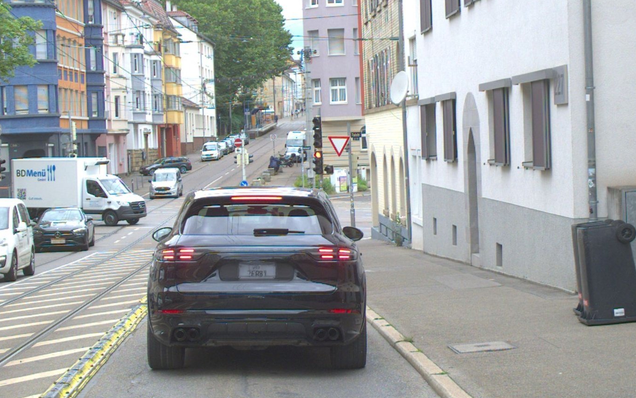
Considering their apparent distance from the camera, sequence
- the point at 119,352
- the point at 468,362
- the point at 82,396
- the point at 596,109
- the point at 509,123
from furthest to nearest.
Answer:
1. the point at 509,123
2. the point at 596,109
3. the point at 119,352
4. the point at 468,362
5. the point at 82,396

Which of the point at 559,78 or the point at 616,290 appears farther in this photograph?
the point at 559,78

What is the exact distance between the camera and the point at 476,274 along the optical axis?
93.9 ft

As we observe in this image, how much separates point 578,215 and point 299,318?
8.70 m

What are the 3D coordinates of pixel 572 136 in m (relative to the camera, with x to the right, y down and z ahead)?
(3.42, -0.83, 21.54)

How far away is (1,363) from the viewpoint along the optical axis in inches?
630

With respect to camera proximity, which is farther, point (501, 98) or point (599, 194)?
point (501, 98)

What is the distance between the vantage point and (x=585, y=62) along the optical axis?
20.6 metres

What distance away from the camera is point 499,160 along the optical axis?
1099 inches

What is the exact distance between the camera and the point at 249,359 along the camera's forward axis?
13877 mm

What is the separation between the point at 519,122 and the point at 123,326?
8.12 meters

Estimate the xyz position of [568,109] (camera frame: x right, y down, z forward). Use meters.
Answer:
(3.39, -1.19, 21.65)

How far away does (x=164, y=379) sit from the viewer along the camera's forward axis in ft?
46.4

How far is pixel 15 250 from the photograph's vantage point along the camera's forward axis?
33.1 m

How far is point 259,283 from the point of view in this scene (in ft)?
43.7

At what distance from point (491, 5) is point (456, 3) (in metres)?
4.81

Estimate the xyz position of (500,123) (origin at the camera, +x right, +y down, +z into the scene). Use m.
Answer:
(3.16, -1.29, 27.70)

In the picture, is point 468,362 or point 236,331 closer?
point 236,331

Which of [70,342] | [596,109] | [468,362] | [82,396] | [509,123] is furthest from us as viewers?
[509,123]

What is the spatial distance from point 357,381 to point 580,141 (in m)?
7.94

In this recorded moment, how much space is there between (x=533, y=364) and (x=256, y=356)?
2.46m

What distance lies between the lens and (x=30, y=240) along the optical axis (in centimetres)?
3377

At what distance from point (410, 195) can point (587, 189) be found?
2577 cm
